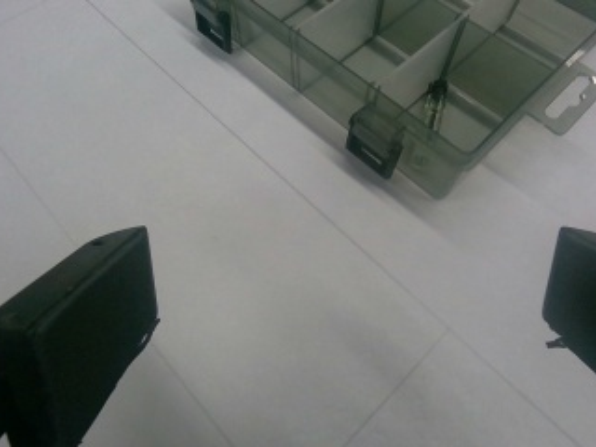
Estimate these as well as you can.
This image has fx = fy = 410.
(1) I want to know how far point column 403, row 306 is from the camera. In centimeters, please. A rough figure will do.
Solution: Its depth is about 17 centimeters.
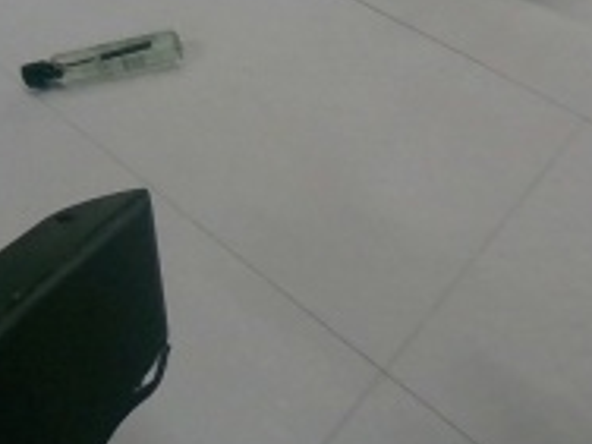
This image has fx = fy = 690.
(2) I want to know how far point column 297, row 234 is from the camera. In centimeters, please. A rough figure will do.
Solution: Its depth is about 20 centimeters.
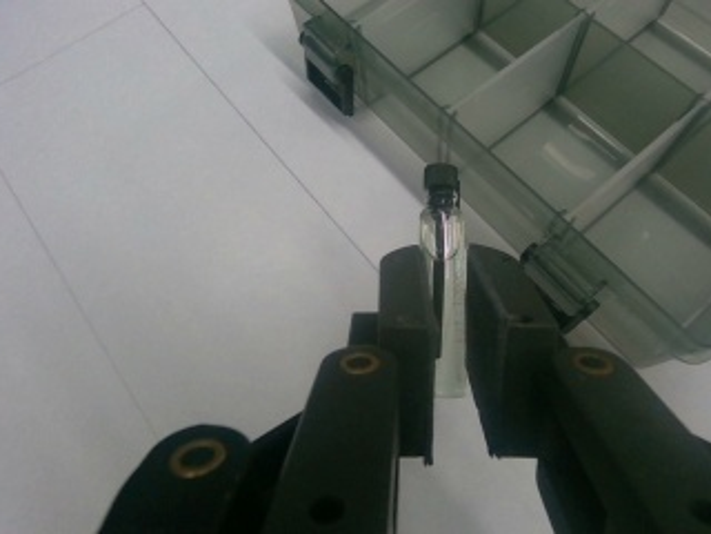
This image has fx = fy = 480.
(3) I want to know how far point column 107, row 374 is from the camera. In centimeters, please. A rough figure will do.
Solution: Its depth is about 17 centimeters.
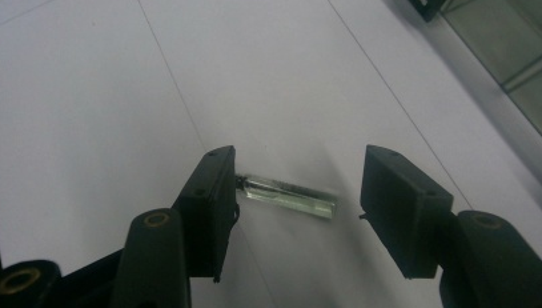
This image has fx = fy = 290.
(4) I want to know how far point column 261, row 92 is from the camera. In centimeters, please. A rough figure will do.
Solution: Its depth is about 14 centimeters.
